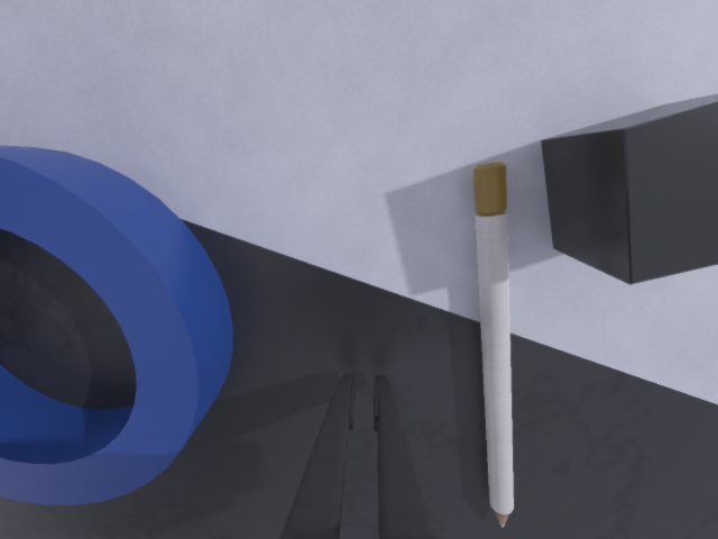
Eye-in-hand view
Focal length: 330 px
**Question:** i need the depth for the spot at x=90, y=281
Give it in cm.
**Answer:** I'd estimate 8.3cm.

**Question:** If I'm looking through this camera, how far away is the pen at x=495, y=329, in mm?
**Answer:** Maybe 100mm.

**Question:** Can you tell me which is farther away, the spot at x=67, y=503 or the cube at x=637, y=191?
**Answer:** Farther: the spot at x=67, y=503

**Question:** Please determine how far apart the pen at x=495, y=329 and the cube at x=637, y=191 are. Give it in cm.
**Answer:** Around 5.1cm, point to point.

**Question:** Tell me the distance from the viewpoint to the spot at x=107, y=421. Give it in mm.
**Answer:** I'd estimate 118mm.

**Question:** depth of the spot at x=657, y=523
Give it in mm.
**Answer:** It's about 133mm away.

